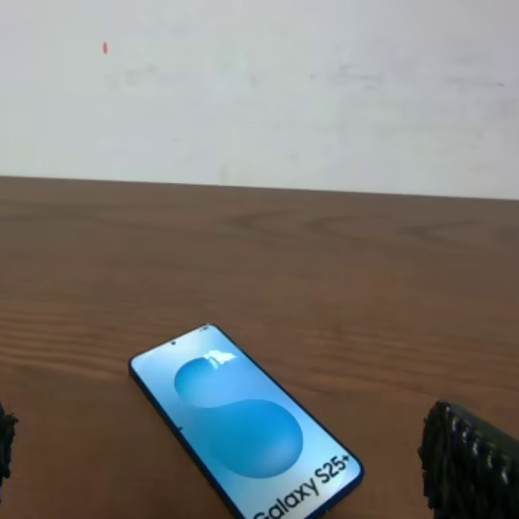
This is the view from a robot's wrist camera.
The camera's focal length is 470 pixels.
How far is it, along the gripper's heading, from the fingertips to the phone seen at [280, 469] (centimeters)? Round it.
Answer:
Approximately 11 centimeters.
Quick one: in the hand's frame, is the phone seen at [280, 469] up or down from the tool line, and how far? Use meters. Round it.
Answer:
Shift 0.15 meters down.
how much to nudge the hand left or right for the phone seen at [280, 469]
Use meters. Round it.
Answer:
Should be 0.03 meters right.
